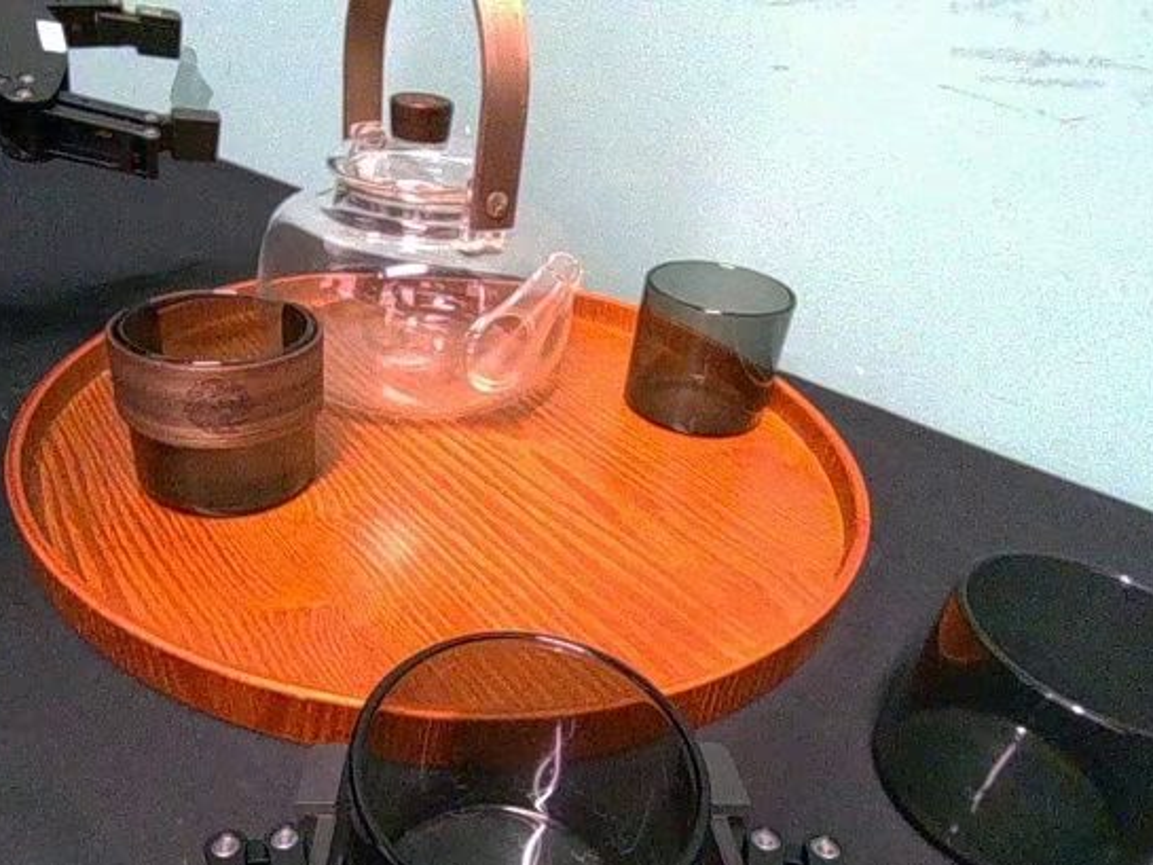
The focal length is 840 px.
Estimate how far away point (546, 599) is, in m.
0.28
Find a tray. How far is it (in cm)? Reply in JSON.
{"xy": [699, 559], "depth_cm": 30.2}
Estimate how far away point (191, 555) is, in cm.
27.8
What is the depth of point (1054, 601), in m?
0.23
